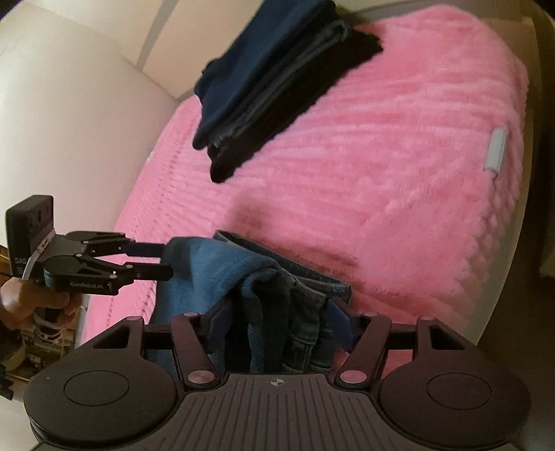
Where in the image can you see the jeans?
(277, 312)

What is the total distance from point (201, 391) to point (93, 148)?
4.355 ft

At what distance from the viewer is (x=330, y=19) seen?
0.277 m

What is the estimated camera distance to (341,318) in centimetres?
10.5

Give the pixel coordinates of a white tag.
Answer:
(496, 149)

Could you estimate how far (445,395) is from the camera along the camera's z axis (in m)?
0.042

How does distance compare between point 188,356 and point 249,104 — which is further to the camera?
point 249,104

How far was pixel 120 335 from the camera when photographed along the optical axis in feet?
0.243

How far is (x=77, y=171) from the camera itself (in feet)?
3.152

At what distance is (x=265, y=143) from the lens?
1.280 feet

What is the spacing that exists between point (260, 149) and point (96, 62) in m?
1.127

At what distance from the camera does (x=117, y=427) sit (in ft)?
0.112

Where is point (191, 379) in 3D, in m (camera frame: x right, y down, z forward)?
(-0.020, 0.036, 0.055)

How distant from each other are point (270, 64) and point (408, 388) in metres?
0.402

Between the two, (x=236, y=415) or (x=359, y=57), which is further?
(x=359, y=57)

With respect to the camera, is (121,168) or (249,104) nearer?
(249,104)

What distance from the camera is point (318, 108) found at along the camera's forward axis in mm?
315

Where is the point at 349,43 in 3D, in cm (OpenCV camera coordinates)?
(10.5, -26.0, 26.9)
